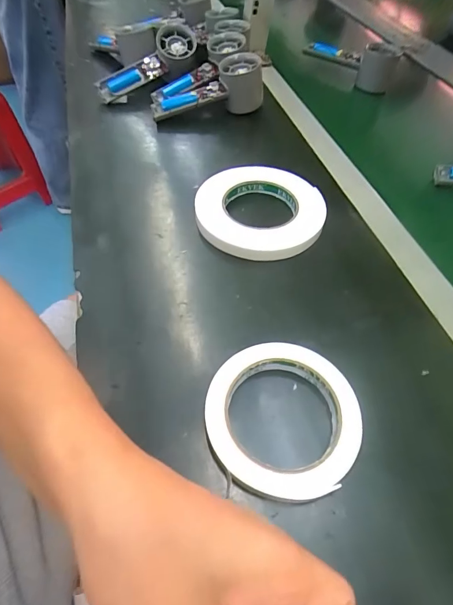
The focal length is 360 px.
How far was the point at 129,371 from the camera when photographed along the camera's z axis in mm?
288

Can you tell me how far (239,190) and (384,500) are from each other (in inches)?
12.59

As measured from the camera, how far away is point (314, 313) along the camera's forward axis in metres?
0.32

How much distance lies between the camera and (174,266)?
1.156 ft

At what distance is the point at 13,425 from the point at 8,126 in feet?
4.44

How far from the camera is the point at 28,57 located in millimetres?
1017

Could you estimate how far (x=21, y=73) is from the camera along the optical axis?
3.355 feet

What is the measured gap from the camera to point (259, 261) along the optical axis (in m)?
0.36

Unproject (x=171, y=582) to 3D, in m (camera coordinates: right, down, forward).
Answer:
(-0.021, 0.105, 0.136)

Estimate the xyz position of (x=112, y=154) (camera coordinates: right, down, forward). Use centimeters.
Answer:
(-15.1, -19.6, 48.2)

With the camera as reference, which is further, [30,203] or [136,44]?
[30,203]

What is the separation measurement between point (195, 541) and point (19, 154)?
4.952 ft

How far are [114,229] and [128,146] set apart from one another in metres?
0.17

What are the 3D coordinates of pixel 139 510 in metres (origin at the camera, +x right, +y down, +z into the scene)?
(-0.035, 0.084, 0.147)

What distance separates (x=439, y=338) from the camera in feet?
0.97

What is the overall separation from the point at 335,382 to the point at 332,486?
0.227 feet

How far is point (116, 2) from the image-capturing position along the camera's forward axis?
81.6 centimetres

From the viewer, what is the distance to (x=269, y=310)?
32.2 cm

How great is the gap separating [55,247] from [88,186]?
1.23m

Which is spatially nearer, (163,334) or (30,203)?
(163,334)

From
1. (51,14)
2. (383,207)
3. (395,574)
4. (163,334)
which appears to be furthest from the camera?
(51,14)

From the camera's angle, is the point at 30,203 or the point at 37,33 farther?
the point at 30,203

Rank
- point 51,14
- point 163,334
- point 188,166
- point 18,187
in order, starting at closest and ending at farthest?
point 163,334, point 188,166, point 51,14, point 18,187
